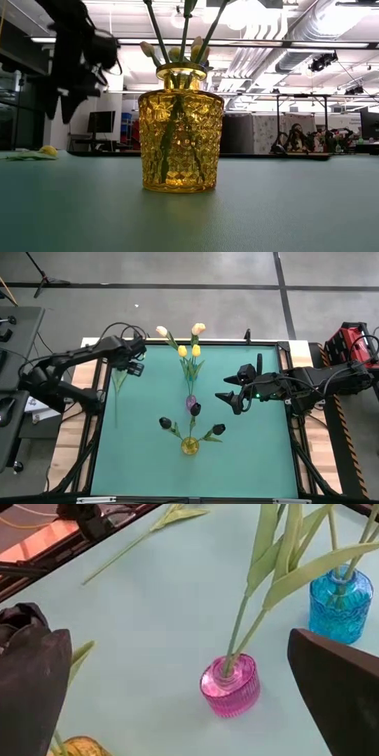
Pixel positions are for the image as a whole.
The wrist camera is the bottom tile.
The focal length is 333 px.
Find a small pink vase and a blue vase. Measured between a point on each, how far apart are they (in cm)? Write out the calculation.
Small pink vase: at (229, 685), depth ≈ 35.6 cm
Blue vase: at (341, 607), depth ≈ 36.5 cm
Gap in the image plane ≈ 15.1 cm
Depth gap = 36.5 - 35.6 = 0.9 cm
Straight-line distance = √(gap in the image plane² + depth gap²) = √(15.1² + 0.9²) = 15.1 cm
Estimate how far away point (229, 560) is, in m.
0.55
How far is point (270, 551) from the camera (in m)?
0.29
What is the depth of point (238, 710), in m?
0.39
